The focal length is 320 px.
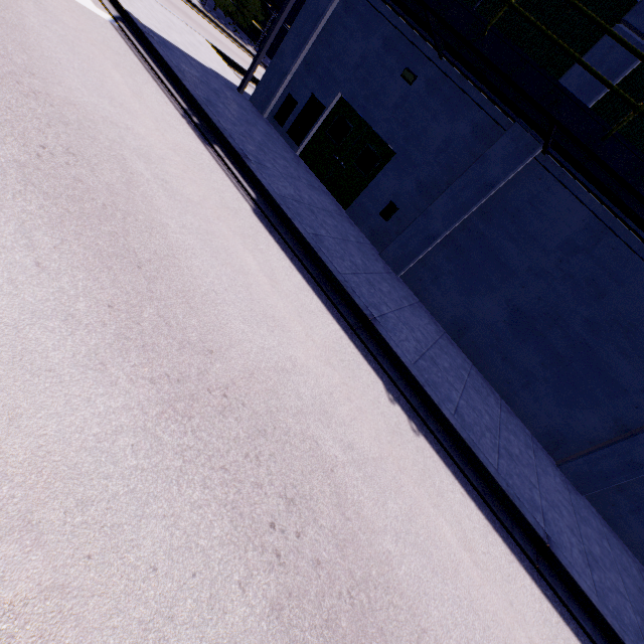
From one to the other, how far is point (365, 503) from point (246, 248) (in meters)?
4.31

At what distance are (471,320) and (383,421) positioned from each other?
6067 millimetres

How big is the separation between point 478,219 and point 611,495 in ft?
27.3

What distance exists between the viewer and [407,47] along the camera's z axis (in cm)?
956

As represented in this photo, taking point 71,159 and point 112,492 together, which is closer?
point 112,492

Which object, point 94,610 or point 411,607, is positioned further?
point 411,607

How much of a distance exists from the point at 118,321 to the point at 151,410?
0.96 meters

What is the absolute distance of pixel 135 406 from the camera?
2717 millimetres

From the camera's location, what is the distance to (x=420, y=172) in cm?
988

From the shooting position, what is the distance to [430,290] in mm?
10219

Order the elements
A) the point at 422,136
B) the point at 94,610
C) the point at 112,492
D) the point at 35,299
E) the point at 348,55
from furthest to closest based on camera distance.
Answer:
1. the point at 348,55
2. the point at 422,136
3. the point at 35,299
4. the point at 112,492
5. the point at 94,610

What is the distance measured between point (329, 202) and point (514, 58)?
580 centimetres

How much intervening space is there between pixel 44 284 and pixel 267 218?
15.6 feet

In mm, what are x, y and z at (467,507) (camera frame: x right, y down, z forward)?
(2325, 2968, 5148)

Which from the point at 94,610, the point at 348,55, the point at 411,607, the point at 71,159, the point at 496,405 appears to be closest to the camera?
the point at 94,610

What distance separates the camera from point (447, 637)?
335 centimetres

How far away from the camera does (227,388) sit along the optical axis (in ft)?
11.4

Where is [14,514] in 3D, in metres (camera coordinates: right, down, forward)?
(-1.79, 1.12, 1.88)

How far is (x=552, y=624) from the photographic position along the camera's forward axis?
4719 mm

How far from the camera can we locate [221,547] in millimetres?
2484

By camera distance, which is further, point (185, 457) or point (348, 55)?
point (348, 55)

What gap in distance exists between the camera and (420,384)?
20.6 feet

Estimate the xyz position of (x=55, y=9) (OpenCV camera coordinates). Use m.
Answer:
(-5.42, -6.36, 6.55)
